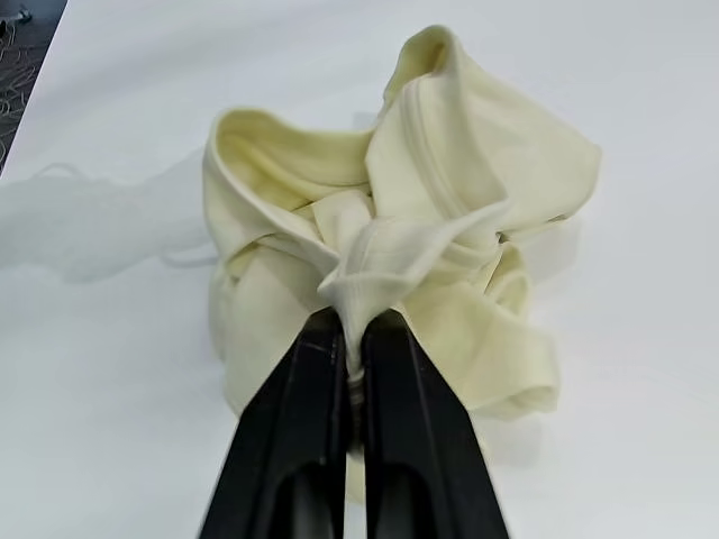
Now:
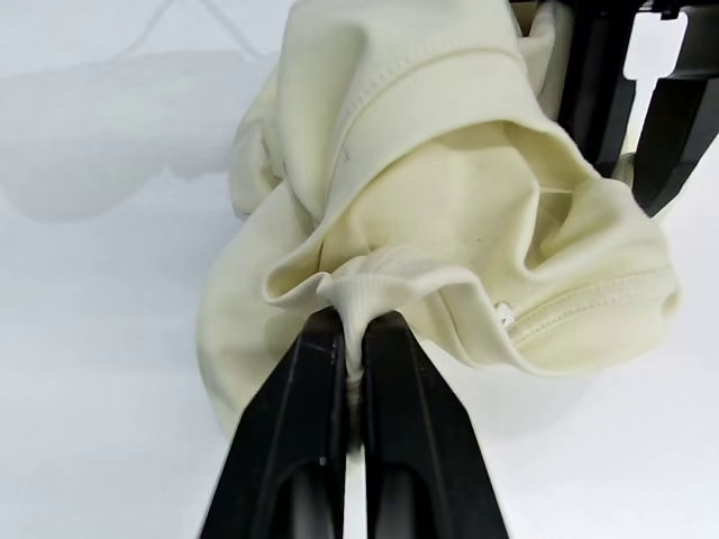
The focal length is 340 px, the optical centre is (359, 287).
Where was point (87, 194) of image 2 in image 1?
[99, 379]
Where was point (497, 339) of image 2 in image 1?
hidden
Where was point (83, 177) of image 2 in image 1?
[94, 364]
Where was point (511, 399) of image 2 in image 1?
[522, 472]
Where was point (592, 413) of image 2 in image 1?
[611, 464]
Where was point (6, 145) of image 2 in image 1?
[28, 353]
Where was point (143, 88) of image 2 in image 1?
[131, 271]
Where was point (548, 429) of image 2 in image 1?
[570, 494]
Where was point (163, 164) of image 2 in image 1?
[157, 332]
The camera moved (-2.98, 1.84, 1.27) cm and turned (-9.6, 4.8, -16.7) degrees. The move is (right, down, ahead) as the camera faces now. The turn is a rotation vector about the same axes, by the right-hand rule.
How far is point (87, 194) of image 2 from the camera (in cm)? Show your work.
In image 1: (99, 379)
Lens distortion: small
With the camera's turn undone = (99, 379) rotated by (9.6, -4.8, 16.7) degrees = (46, 239)
Parallax in y = 239 − 194 = 45 px
Pixels from centre = 239 − 287 = -48 px
Depth = (focal length × move down − pixels from centre × move ahead) / parallax = (340 × 1.84 − (-48) × 1.27) / 45 = (625.6 − (-60.96)) / 45 = 686.56 / 45 = 15.3 cm
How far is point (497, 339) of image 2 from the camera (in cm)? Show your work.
In image 1: hidden, so can't triangulate
Depth by eye ≈ 10.0 cm
